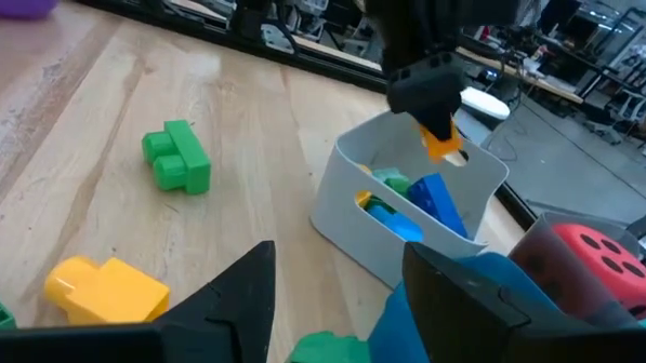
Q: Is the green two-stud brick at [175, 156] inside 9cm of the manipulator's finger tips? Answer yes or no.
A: No
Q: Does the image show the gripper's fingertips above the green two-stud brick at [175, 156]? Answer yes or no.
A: No
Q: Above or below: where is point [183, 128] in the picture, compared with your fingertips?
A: Above
